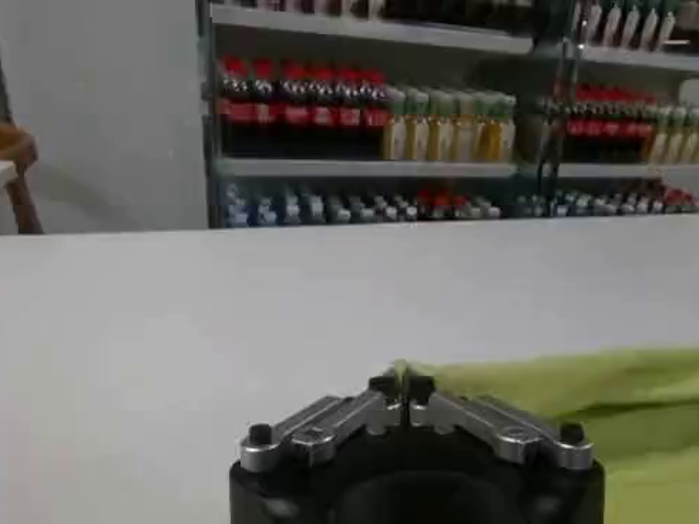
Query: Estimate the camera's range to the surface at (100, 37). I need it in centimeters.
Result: 154.2 cm
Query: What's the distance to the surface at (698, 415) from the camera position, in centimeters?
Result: 26.5 cm
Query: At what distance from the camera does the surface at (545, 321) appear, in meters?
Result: 0.399 m
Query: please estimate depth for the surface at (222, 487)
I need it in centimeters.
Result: 23.0 cm
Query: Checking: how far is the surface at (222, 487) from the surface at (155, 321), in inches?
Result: 6.9 in
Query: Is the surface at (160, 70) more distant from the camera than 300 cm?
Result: No
